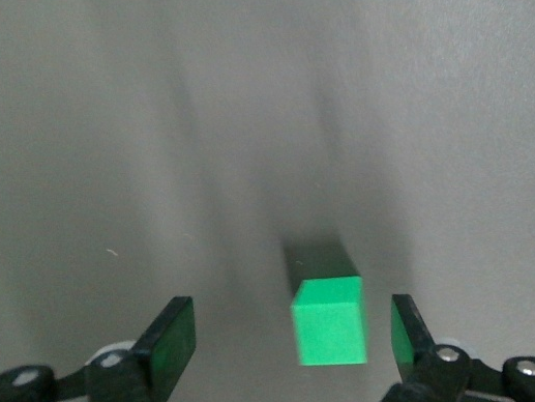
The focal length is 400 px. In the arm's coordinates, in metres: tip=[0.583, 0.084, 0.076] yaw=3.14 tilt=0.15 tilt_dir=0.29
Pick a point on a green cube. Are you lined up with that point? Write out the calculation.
Green cube: at (331, 319)
Spot straight below the gripper: (320, 262)
Offset right in the image ~ 0.010 m
Offset up in the image ~ -0.019 m
Image right, in the arm's axes = (cos(yaw), sin(yaw)) = (cos(3.14), sin(3.14)) = (-1.000, 0.002)
Image up, in the arm's axes = (-sin(yaw), cos(yaw)) = (-0.002, -1.000)
Move = offset right * image right + offset up * image up = 0.010 * (-1.000, 0.002) + (-0.019) * (-0.002, -1.000) = (-0.010, 0.019) m
New position = tip + move = (0.583, 0.084) + (-0.010, 0.019) = (0.573, 0.103) m
Distance to move = sqrt((-0.010)**2 + 0.019**2) = 0.021 m
Lined up (within 0.02 m)? 0.021 >= 0.02, so no
